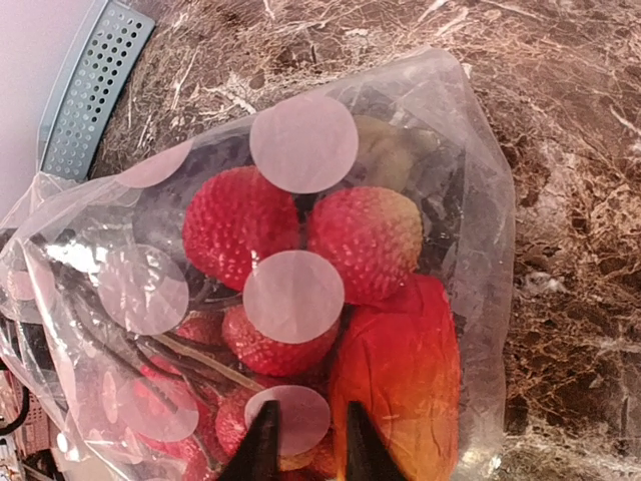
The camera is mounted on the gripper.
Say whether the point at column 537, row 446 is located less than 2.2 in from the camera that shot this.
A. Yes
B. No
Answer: B. No
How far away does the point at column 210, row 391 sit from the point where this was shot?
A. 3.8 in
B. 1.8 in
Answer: A. 3.8 in
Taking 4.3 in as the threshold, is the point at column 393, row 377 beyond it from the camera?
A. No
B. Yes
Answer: A. No
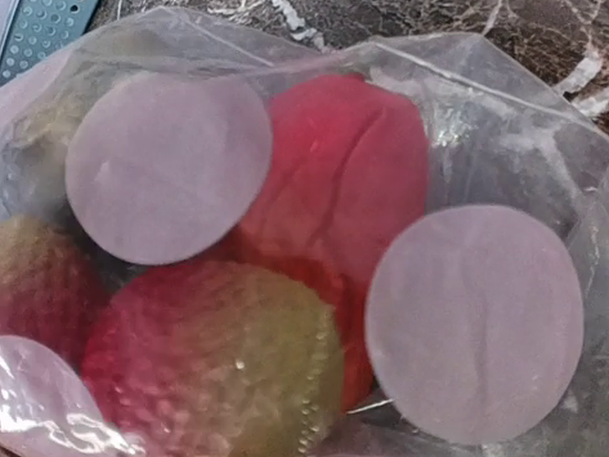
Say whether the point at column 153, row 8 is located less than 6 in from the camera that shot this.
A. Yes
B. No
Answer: B. No
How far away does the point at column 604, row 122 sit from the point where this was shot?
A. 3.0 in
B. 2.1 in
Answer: A. 3.0 in
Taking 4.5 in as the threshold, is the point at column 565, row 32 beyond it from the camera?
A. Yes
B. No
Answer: B. No
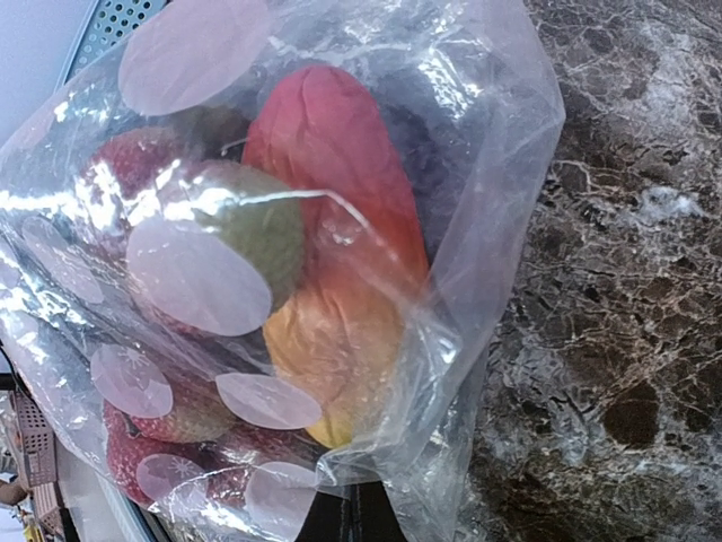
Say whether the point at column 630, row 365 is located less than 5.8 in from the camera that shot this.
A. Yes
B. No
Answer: A. Yes
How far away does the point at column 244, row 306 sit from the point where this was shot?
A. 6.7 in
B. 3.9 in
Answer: B. 3.9 in
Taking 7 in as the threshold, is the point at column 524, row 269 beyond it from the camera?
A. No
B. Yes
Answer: A. No
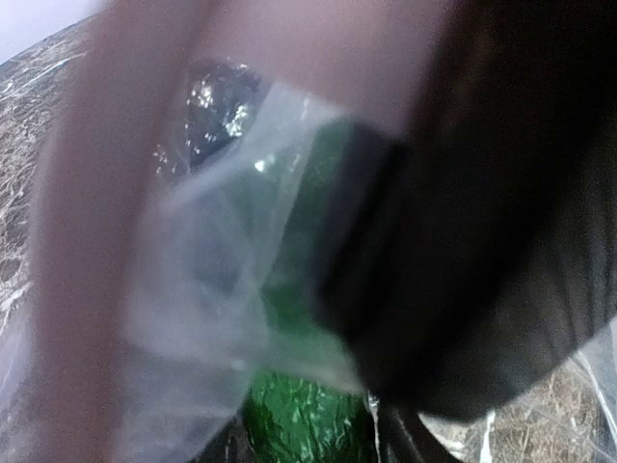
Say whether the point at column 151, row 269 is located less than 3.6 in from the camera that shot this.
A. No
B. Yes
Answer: A. No
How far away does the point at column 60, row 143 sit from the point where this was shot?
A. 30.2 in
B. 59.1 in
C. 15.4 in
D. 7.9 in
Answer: D. 7.9 in
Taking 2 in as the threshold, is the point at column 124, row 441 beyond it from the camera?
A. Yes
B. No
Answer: A. Yes
